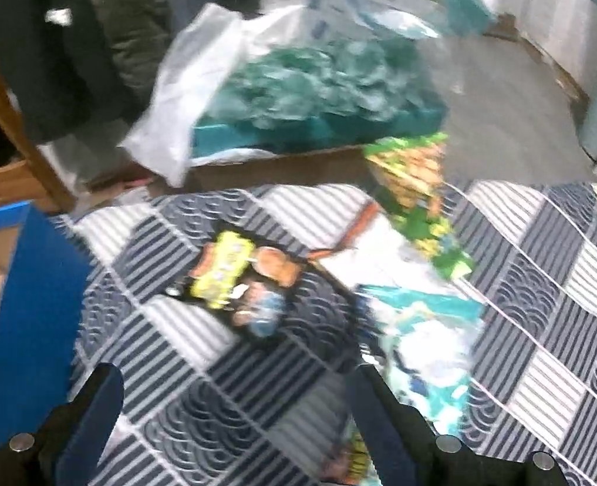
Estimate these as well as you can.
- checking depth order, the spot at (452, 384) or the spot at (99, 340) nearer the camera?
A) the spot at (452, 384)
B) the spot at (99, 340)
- A
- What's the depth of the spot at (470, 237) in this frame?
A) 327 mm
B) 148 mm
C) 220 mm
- A
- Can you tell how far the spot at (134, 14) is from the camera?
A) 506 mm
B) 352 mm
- B
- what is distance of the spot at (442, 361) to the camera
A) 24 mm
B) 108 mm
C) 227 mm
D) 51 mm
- C
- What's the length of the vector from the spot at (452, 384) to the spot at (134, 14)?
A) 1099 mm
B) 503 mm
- B
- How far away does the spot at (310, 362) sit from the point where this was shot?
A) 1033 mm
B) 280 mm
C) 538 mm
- B
